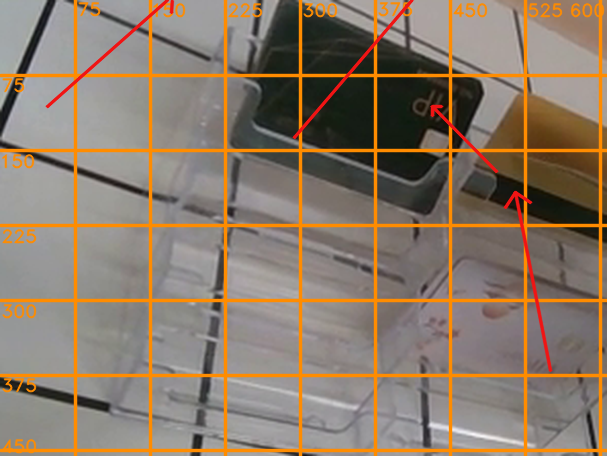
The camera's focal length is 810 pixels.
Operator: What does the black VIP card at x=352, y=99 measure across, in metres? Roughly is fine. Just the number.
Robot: 0.05
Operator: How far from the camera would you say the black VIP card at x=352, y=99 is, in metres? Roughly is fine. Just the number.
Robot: 0.29
